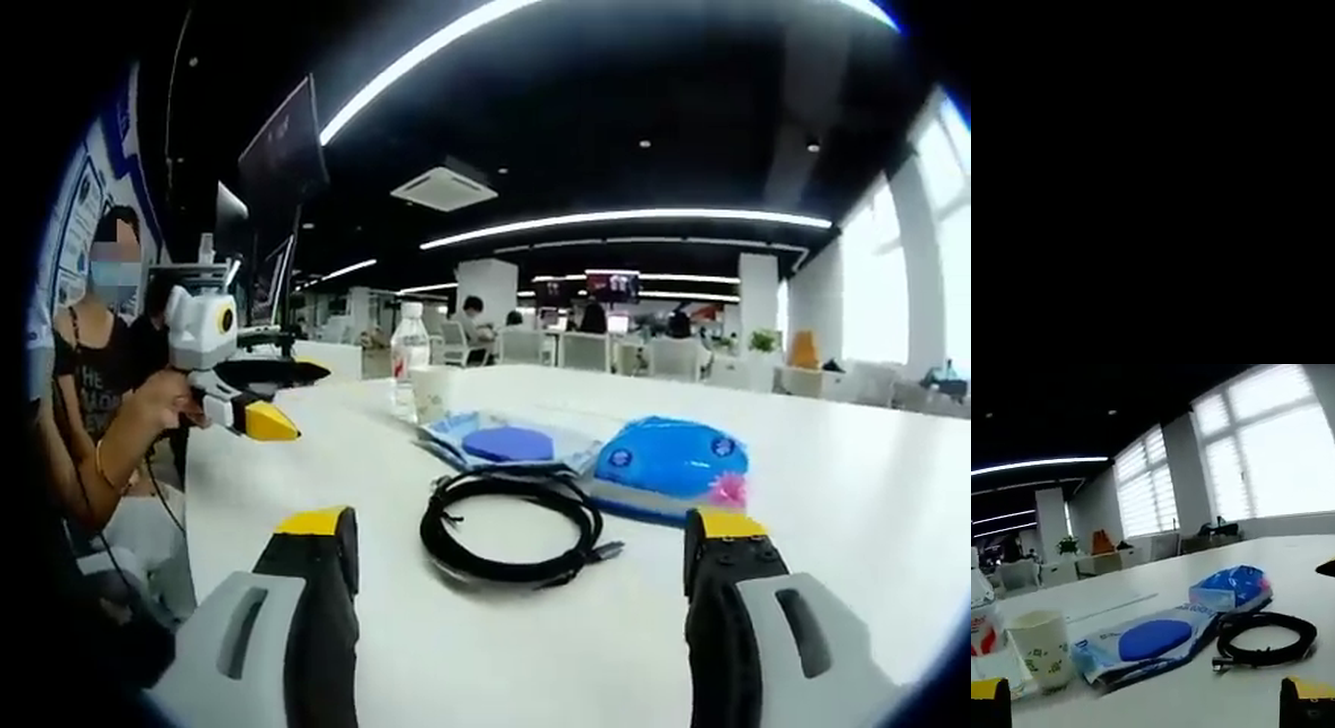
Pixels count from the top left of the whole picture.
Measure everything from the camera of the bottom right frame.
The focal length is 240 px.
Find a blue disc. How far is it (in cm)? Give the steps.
Pixel: (1144, 643)
Edges: (1118, 646), (1191, 631)
Apparent span = √((1191 - 1118)² + (646 - 631)²) = 75 px
Actual span ≈ 10.2 cm
Distance = focal length · actual span / apparent span = 240 · 10.2 / 75 = 32.6 cm
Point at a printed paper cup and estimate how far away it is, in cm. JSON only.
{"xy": [1043, 648], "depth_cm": 23.4}
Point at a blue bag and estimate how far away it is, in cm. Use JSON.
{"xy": [1232, 587], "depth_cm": 36.3}
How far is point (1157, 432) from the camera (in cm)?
348.2
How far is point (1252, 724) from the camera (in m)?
0.148
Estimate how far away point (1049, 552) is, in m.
4.805
